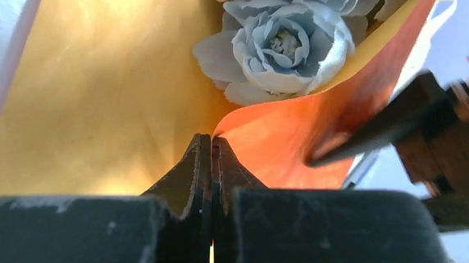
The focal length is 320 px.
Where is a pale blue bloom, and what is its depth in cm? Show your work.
Position in the image: (279, 47)
Endpoints: (198, 60), (348, 29)
Apparent span = √((348 - 198)² + (60 - 29)²) = 153 px
Physical span ≈ 7.8 cm
Depth = focal length · physical span / apparent span = 320 · 7.8 / 153 = 16.3 cm
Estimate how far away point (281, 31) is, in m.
0.164
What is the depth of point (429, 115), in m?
0.221
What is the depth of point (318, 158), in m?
0.276
